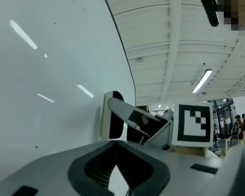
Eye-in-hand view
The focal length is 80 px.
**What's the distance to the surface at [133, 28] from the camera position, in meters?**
About 1.31 metres.

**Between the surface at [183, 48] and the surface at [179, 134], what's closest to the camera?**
The surface at [179, 134].

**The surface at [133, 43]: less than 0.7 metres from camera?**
No.

